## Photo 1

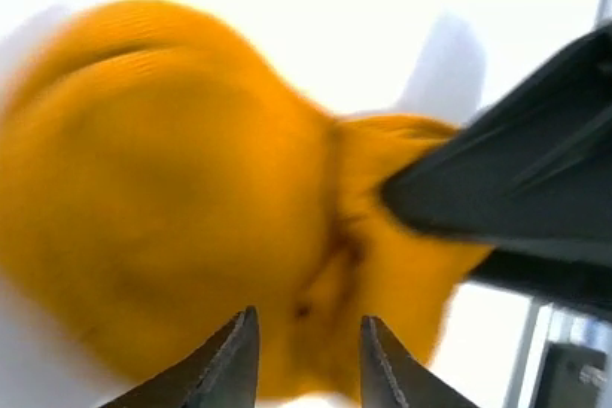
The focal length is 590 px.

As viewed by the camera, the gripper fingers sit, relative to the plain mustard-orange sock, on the right.
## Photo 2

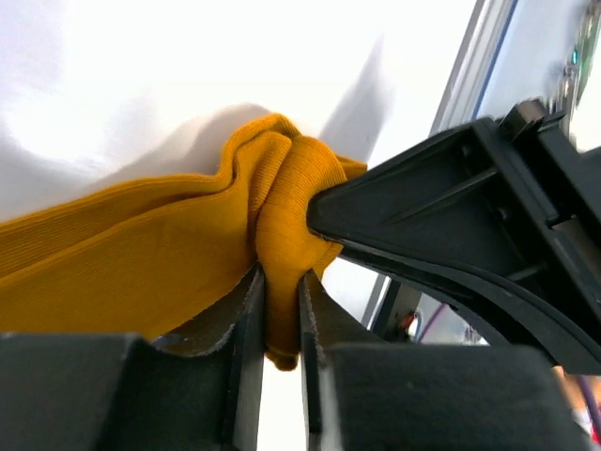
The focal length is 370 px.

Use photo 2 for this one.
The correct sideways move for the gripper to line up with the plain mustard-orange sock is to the left.
